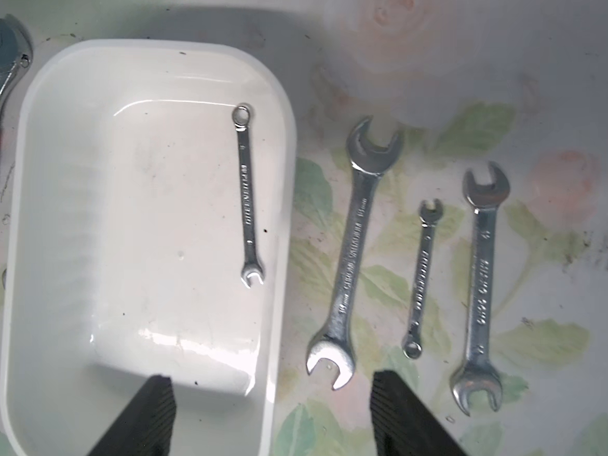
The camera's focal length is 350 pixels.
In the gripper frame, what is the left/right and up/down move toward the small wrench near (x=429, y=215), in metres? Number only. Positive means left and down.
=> (-0.112, 0.035)
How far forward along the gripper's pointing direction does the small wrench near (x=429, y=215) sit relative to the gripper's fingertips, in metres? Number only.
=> 0.140
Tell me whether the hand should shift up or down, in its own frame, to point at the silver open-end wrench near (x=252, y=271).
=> down
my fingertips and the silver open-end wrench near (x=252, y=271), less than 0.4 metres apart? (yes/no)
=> yes
